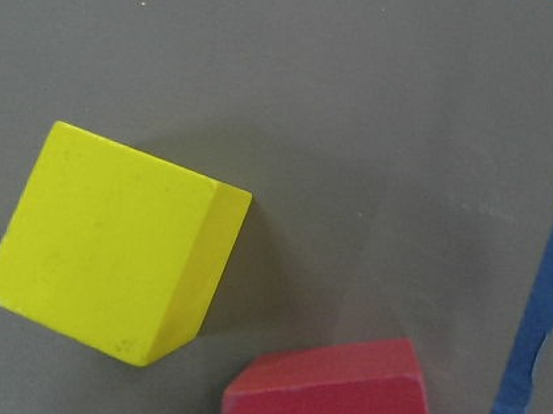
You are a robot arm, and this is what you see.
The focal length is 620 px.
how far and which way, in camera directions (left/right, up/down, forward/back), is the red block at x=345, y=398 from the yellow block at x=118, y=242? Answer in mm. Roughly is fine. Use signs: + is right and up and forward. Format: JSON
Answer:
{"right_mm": 57, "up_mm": -34, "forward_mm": -14}
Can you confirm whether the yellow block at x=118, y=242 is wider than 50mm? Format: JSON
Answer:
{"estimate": true}
